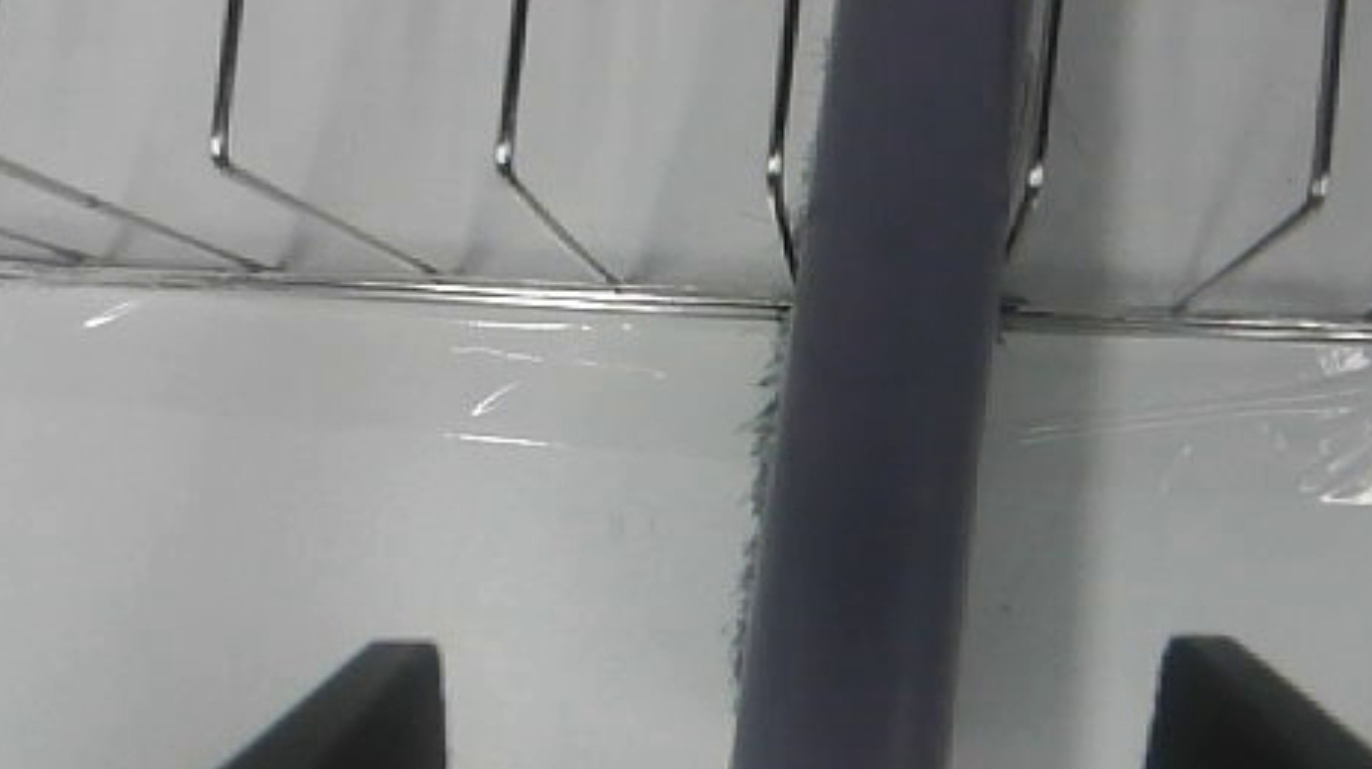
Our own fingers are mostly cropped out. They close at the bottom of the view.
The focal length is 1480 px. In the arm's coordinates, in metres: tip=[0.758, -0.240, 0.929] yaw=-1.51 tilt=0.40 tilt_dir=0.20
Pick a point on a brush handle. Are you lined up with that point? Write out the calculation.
Brush handle: pixel (880, 476)
Going straight down, the gripper lands at: (815, 610)
Error right in the picture ≈ 0.009 m
Error up in the picture ≈ 0.018 m
Picture right, in the arm's axes = (cos(yaw), sin(yaw)) = (cos(-1.51), sin(-1.51)) = (0.061, -0.998)
Picture up, in the arm's axes = (-sin(yaw), cos(yaw)) = (0.998, 0.061)
Move = error right × picture right + error up × picture up = 0.009 × (0.061, -0.998) + 0.018 × (0.998, 0.061) = (0.019, -0.008) m
New position = tip + move = (0.758, -0.240) + (0.019, -0.008) = (0.777, -0.248) m
Distance to move = √(0.019² + (-0.008)²) = 0.021 m
Lined up (within 0.02 m)? 0.021 ≥ 0.02, so no
